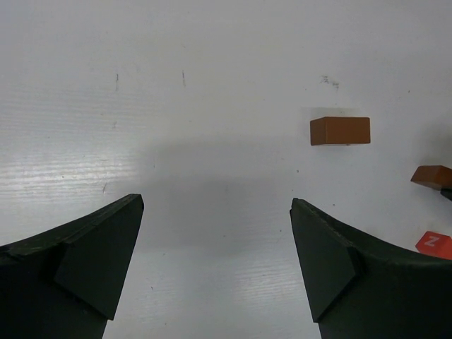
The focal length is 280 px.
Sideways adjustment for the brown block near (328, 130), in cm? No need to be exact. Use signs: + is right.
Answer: +11
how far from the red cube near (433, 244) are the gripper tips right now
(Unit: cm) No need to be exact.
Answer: 34
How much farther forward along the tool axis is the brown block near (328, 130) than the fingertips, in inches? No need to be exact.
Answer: 6
